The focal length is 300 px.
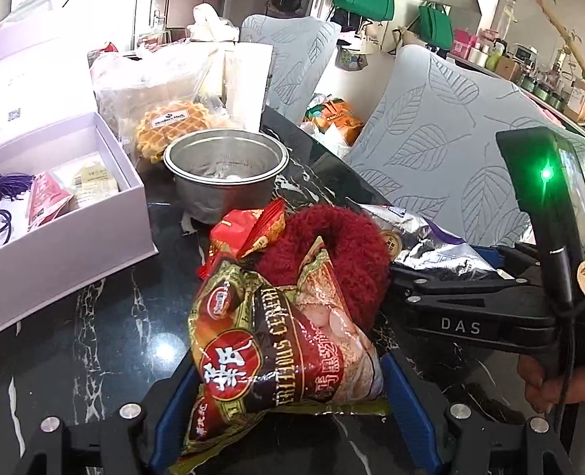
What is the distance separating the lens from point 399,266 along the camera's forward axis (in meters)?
0.195

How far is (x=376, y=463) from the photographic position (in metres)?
0.117

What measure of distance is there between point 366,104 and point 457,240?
222.2 centimetres

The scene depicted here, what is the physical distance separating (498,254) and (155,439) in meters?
0.236

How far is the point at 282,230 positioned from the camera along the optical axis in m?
0.178

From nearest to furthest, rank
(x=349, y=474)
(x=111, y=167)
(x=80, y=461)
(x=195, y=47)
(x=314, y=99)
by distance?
(x=80, y=461)
(x=349, y=474)
(x=111, y=167)
(x=195, y=47)
(x=314, y=99)

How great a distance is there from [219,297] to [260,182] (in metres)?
0.122

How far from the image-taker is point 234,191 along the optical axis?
0.196 metres

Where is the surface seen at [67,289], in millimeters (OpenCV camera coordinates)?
(-153, 30, 158)

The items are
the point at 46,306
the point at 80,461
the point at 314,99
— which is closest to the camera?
the point at 80,461

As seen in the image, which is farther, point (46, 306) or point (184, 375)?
point (46, 306)

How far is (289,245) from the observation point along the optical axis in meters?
0.170

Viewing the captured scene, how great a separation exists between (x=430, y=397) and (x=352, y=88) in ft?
7.540

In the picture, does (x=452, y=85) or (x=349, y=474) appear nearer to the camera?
(x=349, y=474)

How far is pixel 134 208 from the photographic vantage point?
6.69 inches

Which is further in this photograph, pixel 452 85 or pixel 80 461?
pixel 452 85

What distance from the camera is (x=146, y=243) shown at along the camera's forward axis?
19.2cm

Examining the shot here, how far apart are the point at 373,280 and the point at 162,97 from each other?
301mm

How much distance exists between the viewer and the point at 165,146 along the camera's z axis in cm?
26.6

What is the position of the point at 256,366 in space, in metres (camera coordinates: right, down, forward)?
(-0.010, 0.035, 0.075)

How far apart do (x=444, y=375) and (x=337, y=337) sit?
13.2 cm

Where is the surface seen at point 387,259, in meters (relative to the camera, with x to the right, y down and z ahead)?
(0.058, 0.012, 0.173)

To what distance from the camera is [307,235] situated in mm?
183
